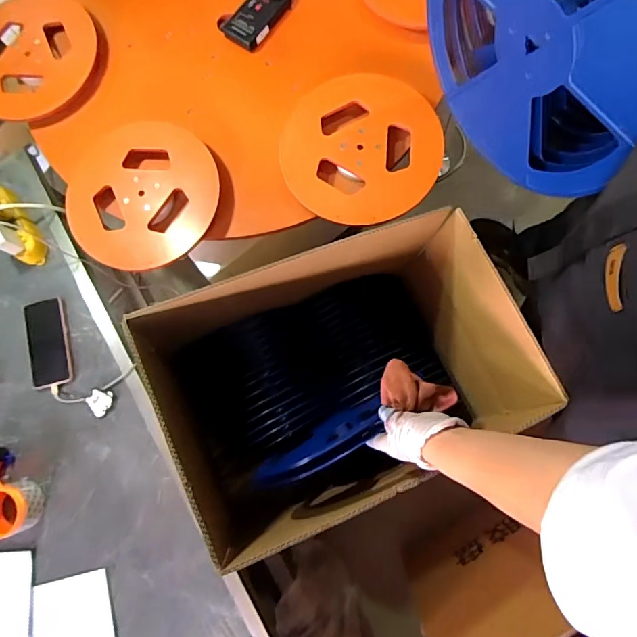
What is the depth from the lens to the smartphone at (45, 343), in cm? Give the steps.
Edges: (42, 300), (54, 385)
True size across the view: about 15.8 cm
Size in pixels = sqrt((54 - 42)^2 + (385 - 300)^2) = 86 px
Focal length: about 450 px
Distance = focal length * true size / size in pixels = 450 * 15.8 / 86 = 82.7 cm
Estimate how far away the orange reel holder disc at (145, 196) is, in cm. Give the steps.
Edges: (65, 197), (219, 197)
True size across the view: about 27.3 cm
Size in pixels = 219 - 65 = 154 px
Distance = focal length * true size / size in pixels = 450 * 27.3 / 154 = 79.8 cm
